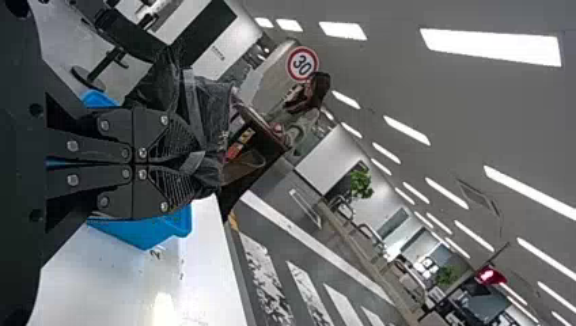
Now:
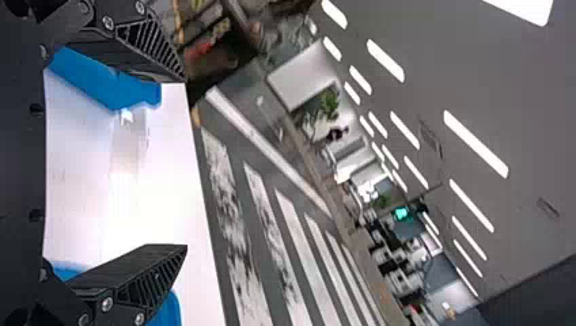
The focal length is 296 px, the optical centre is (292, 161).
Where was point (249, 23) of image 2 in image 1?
[271, 126]
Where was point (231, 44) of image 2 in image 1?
[257, 148]
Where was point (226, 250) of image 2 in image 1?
out of view
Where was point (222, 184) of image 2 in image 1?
[267, 287]
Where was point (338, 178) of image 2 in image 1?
[389, 257]
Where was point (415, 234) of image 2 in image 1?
[498, 310]
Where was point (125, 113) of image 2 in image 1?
[156, 247]
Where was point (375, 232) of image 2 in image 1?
[448, 315]
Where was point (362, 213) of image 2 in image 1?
[426, 294]
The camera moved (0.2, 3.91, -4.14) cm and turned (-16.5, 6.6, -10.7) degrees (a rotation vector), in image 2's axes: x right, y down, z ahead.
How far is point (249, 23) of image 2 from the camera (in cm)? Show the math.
Match in image 1: (271, 126)
Lens distortion: small
With the camera's turn undone = (271, 126) rotated by (16.5, -6.6, 10.7) degrees = (249, 26)
Shift in y = 26 - 23 = 3 px, too small to triangulate
Depth by eye ~ 184.8 cm
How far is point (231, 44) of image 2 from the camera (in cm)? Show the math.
Match in image 1: (257, 148)
Lens distortion: small
With the camera's turn undone = (257, 148) rotated by (16.5, -6.6, 10.7) degrees = (230, 48)
Shift in y = 48 - 44 = 4 px, too small to triangulate
Depth by eye ~ 199.9 cm
